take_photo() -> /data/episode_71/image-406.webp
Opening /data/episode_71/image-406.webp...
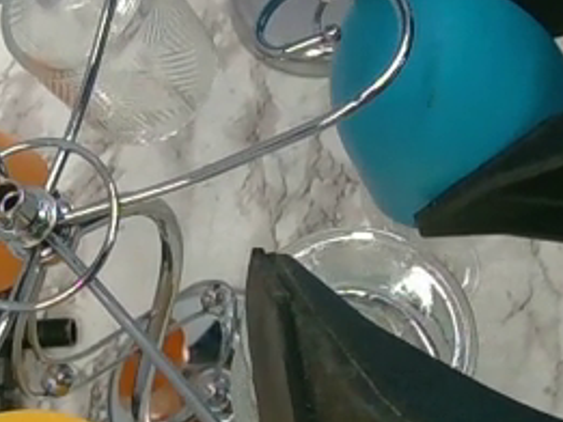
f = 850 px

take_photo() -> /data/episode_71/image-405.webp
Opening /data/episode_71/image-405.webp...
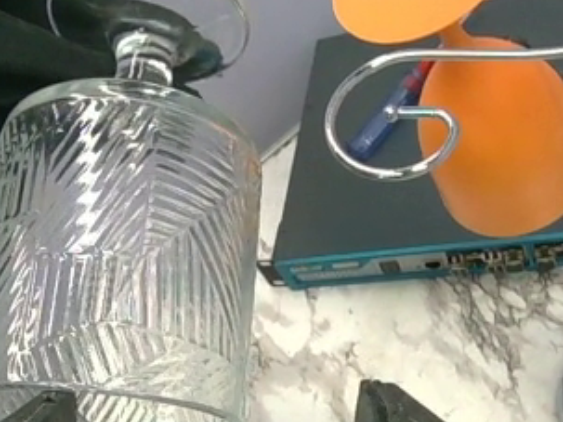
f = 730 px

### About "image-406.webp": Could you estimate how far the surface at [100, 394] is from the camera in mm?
Approx. 554 mm.

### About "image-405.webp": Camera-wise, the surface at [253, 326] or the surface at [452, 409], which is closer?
The surface at [452, 409].

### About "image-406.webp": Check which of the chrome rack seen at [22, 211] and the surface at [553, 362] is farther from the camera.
The surface at [553, 362].

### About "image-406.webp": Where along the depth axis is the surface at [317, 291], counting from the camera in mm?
Approx. 122 mm.

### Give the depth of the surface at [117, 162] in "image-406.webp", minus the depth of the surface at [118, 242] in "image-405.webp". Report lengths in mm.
473 mm.

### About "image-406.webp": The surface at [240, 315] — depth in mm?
Approx. 569 mm.

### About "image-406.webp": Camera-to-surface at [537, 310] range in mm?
Approx. 551 mm.

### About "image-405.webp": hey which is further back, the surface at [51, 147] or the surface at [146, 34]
The surface at [146, 34].

